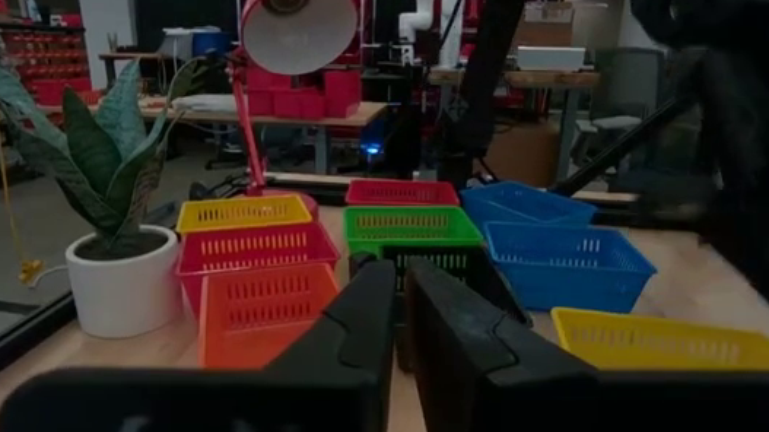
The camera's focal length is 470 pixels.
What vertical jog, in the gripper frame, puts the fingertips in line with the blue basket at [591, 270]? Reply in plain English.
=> You'd move 17.0cm down.
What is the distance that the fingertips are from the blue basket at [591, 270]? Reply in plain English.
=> The gap is 42.2cm.
